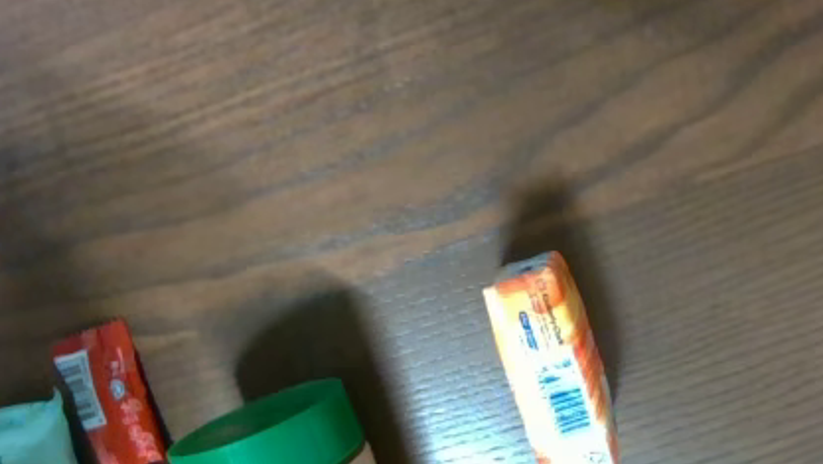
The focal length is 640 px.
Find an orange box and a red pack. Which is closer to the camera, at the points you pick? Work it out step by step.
Orange box: pixel (541, 326), depth ≈ 20.6 cm
Red pack: pixel (97, 364), depth ≈ 26.6 cm
Comparison: 20.6 < 26.6
Closer: orange box
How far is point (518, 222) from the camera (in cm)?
25.5
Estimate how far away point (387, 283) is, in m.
0.262
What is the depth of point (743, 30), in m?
0.240
